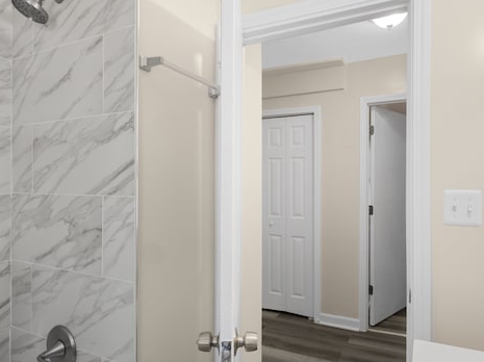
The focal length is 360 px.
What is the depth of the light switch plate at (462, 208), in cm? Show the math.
Opposite edges: (443, 207), (482, 207)
Real span ≈ 11.2 cm
Span in pixels = 482 - 443 = 39 px
Depth = focal length · real span / span in pixels = 360 · 11.2 / 39 = 103.4 cm
